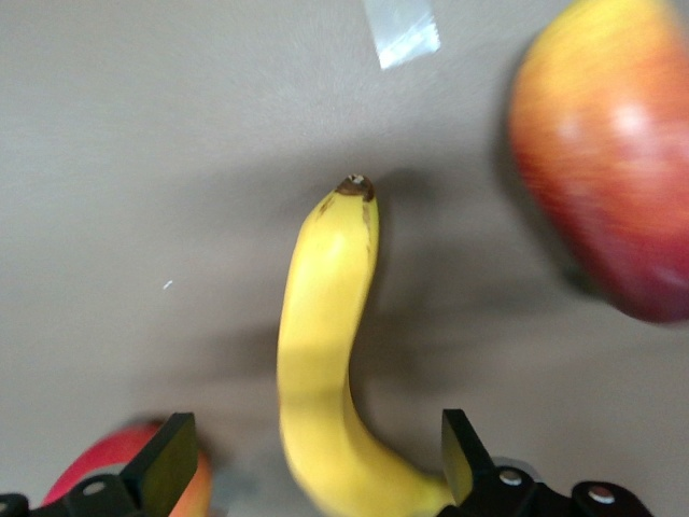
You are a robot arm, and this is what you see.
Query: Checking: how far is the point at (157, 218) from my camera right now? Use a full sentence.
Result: The distance between the lens and the point at (157, 218) is 7.9 in.
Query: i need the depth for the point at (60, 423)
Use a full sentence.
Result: The distance from the camera to the point at (60, 423) is 9.8 in.
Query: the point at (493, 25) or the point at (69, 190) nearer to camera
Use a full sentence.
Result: For the point at (493, 25) versus the point at (69, 190), closer to the camera is the point at (493, 25).
